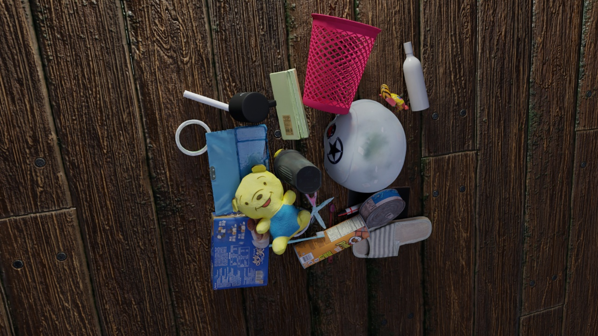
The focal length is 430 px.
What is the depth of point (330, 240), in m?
1.214
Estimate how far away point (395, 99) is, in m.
1.208
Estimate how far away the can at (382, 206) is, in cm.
125.9
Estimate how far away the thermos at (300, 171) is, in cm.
111.8
